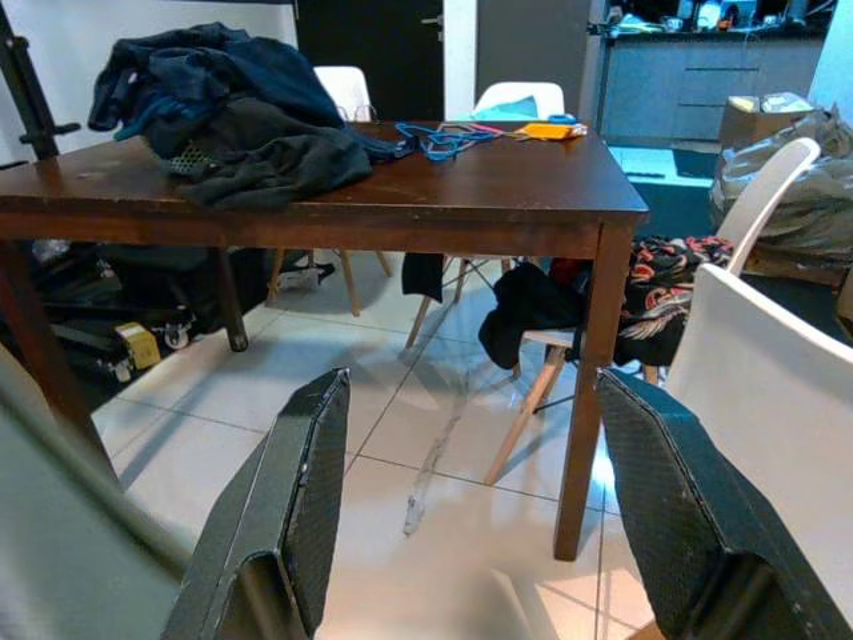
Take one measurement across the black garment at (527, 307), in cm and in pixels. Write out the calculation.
Physical size ≈ 17.3 cm
Opposite edges: (480, 339), (558, 288)
Size in the image = √((558 - 480)² + (339 - 288)²) = 93 px
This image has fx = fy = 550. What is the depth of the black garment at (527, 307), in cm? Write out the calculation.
Distance = focal length × physical size / size in the image = 550 × 17.3 / 93 = 102.3 cm
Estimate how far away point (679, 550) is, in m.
0.077
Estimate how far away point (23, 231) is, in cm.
82.1
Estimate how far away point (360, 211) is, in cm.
70.0
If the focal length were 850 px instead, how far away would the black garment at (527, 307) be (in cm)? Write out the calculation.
Distance = focal length × physical size / size in the image = 850 × 17.3 / 93 = 158.1 cm
